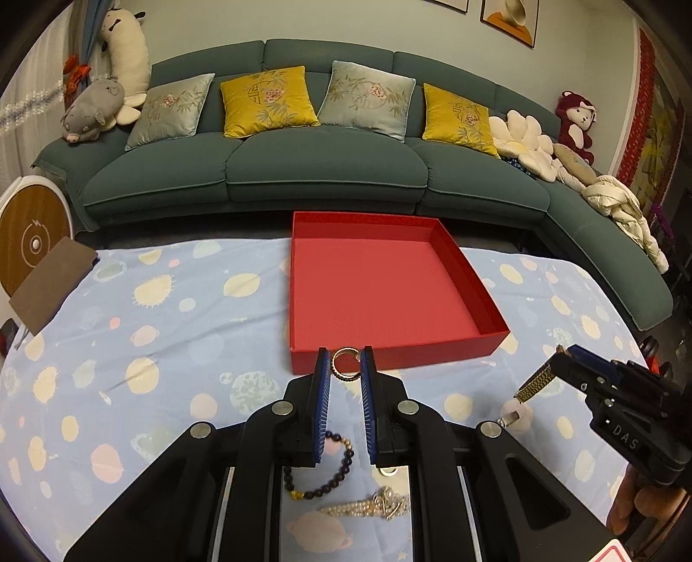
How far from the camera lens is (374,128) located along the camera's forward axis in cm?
105.9

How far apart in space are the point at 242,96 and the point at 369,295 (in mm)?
1143

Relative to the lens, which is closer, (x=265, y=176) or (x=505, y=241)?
(x=265, y=176)

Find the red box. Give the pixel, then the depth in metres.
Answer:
(381,285), 0.366 metres

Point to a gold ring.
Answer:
[345, 365]

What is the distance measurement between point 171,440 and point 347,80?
1.396 m

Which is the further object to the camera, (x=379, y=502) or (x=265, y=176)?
(x=265, y=176)

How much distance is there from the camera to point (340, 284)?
1.174 ft

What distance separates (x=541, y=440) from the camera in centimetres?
21.3

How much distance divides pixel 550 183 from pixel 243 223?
160.6cm

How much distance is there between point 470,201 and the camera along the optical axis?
924mm

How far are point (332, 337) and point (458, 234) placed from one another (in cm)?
117.8

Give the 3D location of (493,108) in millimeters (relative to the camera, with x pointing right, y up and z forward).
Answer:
(921, 1152, 1217)

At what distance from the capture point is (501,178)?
3.049 feet

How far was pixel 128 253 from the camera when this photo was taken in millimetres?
349

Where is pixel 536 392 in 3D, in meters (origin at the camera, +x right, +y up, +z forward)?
(0.155, -0.084, 0.168)

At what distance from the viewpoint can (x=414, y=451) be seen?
2.37 inches

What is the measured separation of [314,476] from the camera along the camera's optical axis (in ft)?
0.618

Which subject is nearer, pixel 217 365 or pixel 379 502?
pixel 379 502
